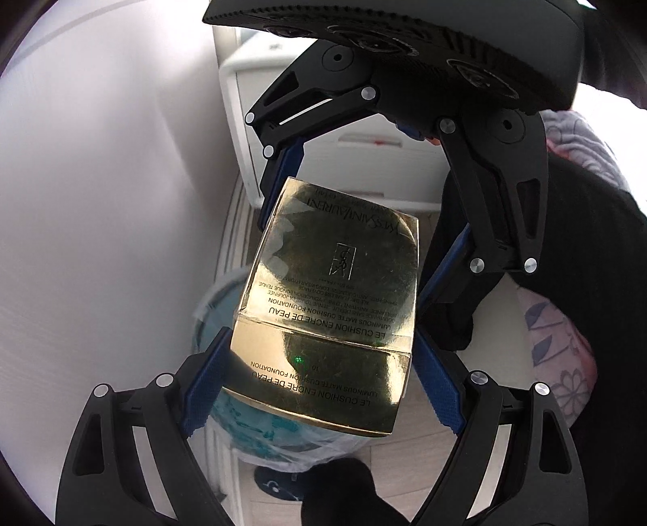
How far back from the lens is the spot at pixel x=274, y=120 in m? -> 0.111 m
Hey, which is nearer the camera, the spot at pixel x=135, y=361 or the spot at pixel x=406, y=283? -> the spot at pixel x=406, y=283
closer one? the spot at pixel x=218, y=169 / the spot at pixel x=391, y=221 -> the spot at pixel x=391, y=221
